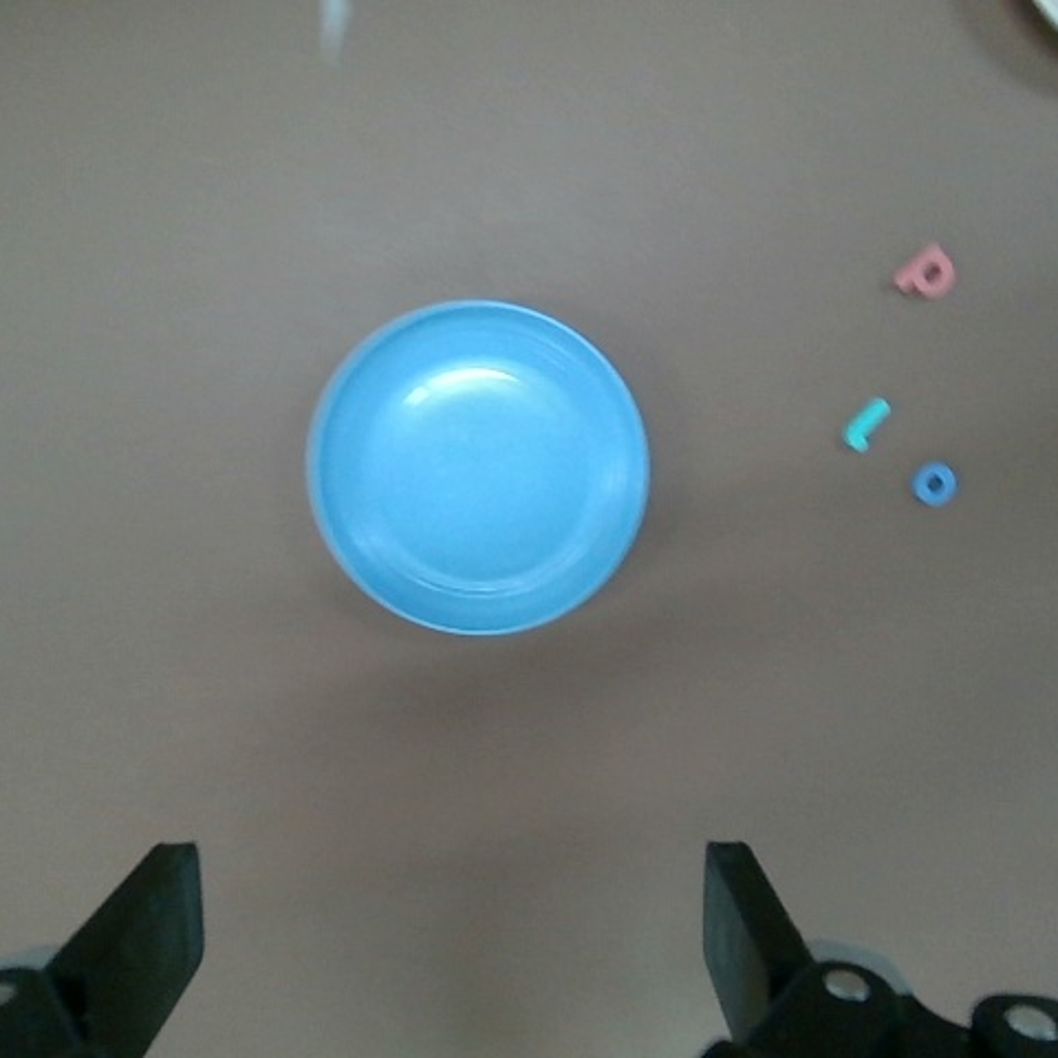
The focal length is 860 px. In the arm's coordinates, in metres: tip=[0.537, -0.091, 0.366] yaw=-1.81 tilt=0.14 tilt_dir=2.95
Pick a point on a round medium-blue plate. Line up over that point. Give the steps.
Round medium-blue plate: at (479, 470)
Going straight down, the gripper lands at: (487, 502)
Offset right in the picture ≈ -0.005 m
Offset up in the picture ≈ 0.019 m
Picture right, in the arm's axes = (cos(yaw), sin(yaw)) = (cos(-1.81), sin(-1.81)) = (-0.237, -0.972)
Picture up, in the arm's axes = (-sin(yaw), cos(yaw)) = (0.972, -0.237)
Move = offset right × picture right + offset up × picture up = -0.005 × (-0.237, -0.972) + 0.019 × (0.972, -0.237) = (0.020, 0.000) m
Target = tip + move = (0.537, -0.091) + (0.020, 0.000) = (0.557, -0.091) m
Length of the move = √(0.020² + 0.000²) = 0.02000 m
Lined up before moving (within 0.02 m)? 0.02000 ≥ 0.02, so no
